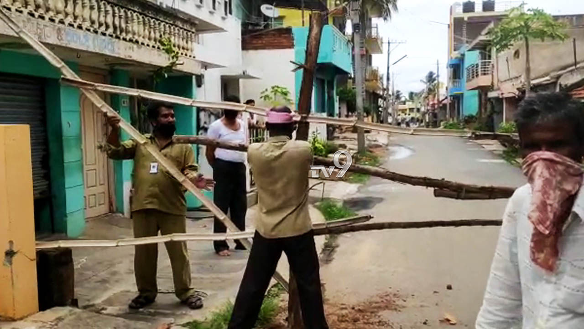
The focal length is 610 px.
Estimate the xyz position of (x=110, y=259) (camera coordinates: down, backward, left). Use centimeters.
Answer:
(103, -672, 199)

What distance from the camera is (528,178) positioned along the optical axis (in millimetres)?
1846

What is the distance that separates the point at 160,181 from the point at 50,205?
3.29m

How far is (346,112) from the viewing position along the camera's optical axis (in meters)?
33.5

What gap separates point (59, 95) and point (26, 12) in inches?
71.2

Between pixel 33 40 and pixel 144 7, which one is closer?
pixel 33 40

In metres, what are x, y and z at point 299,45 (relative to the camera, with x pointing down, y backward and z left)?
(-3.81, -19.69, -0.26)

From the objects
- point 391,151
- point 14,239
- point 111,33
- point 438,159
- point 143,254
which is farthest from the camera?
point 391,151

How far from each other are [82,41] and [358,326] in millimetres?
4314

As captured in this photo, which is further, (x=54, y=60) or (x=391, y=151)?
(x=391, y=151)

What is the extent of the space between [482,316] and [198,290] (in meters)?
3.85

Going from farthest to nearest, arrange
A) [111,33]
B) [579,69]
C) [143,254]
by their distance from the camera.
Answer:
[579,69]
[111,33]
[143,254]

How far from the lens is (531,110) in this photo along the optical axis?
189cm

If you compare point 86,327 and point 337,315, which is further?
point 337,315

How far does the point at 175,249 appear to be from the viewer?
4941mm

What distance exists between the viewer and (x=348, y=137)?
102ft

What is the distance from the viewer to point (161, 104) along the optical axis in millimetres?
4930

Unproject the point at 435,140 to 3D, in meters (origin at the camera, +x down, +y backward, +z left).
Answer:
(-1.25, -31.52, -7.38)

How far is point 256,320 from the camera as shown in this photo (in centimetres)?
408

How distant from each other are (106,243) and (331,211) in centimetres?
611

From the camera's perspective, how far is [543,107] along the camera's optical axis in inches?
73.4

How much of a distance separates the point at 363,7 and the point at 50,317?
19.0 meters

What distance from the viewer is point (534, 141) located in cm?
187
